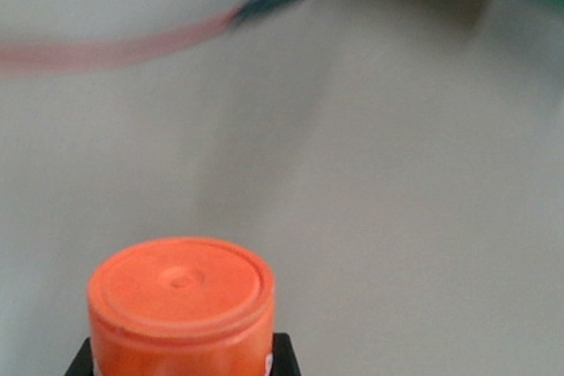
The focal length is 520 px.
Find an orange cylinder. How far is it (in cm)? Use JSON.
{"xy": [179, 306], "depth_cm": 12.1}
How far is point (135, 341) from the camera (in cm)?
11.3
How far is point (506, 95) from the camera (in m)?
0.297
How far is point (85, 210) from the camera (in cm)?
26.2
